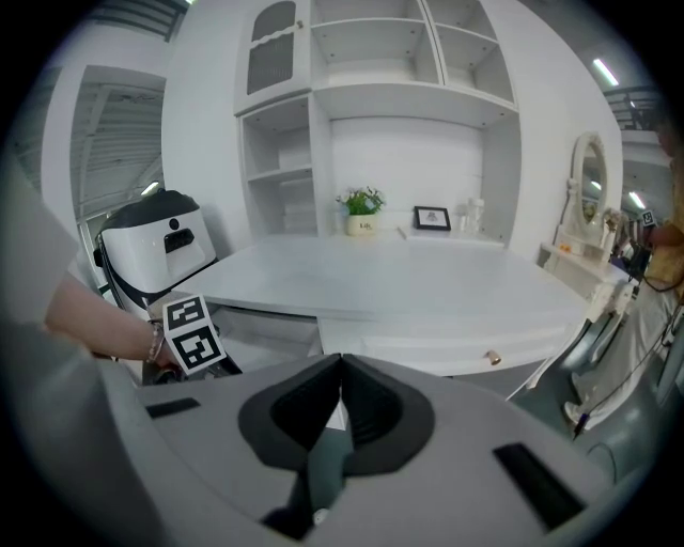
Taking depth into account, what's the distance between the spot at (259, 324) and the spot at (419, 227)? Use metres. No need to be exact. 0.67 m
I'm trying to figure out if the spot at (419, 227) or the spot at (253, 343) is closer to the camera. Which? the spot at (253, 343)
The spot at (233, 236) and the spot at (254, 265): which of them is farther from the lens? the spot at (233, 236)
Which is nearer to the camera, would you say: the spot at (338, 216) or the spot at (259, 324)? the spot at (259, 324)
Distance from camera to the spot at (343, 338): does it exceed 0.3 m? no
